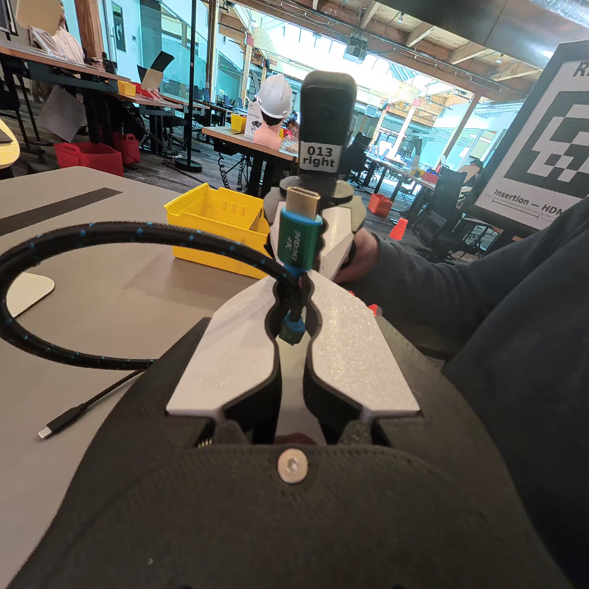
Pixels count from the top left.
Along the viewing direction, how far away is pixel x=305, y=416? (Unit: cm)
30.2 cm
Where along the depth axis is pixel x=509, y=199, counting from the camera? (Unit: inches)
21.2 in
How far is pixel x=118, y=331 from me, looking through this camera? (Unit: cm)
32.7 cm
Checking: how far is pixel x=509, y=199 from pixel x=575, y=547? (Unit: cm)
59.3 cm
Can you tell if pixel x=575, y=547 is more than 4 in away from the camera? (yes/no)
Yes
